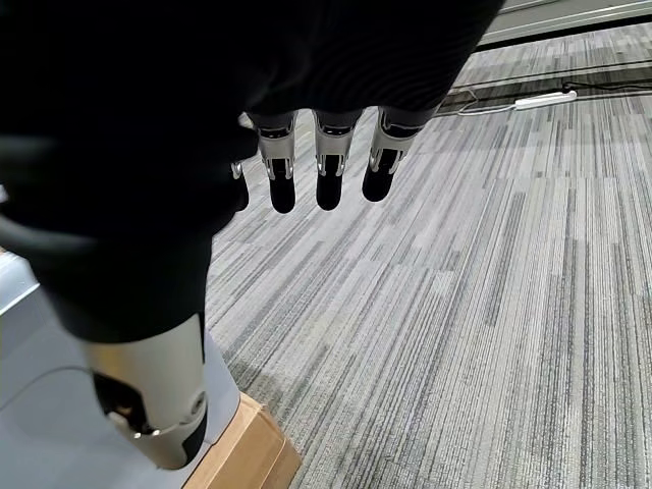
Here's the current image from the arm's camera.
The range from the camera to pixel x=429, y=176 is 107.5 centimeters.
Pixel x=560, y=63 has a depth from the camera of 149.8 centimeters.
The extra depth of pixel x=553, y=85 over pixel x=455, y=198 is 39.1 centimeters.
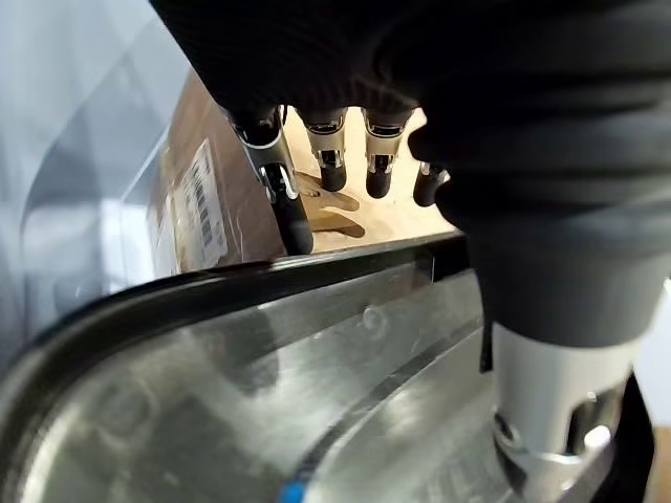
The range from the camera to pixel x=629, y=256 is 4.8 centimeters.
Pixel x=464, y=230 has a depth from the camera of 6.1 centimeters.
